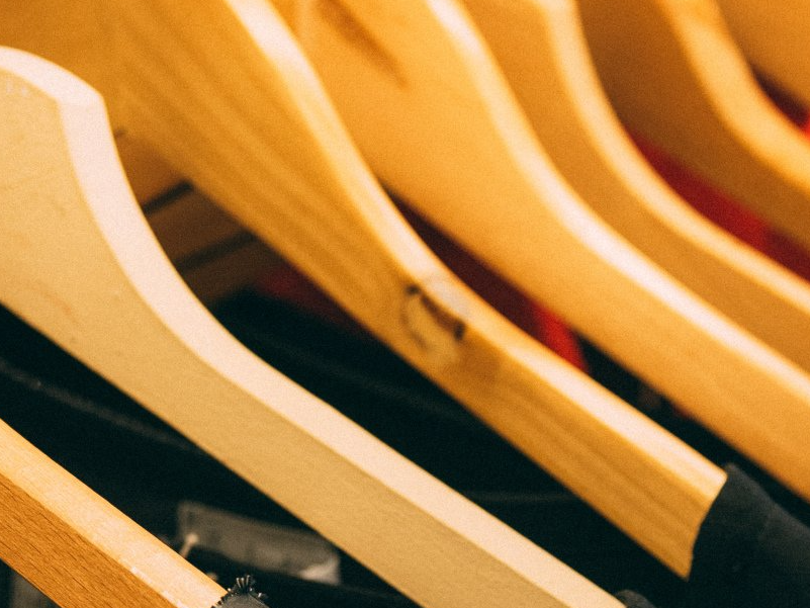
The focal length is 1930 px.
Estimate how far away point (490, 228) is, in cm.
45.3
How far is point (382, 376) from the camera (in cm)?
49.0
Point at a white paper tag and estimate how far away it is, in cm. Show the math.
Location: (258, 544)
Edge pixels: (177, 519), (341, 568)
Size in pixels = sqrt((341 - 177)^2 + (568 - 519)^2) = 171 px
Actual size ≈ 4.0 cm
Distance = focal length * actual size / size in pixels = 1930 * 4.0 / 171 = 45.1 cm
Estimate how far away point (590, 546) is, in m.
0.43
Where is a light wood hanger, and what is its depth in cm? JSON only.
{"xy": [138, 328], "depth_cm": 39.1}
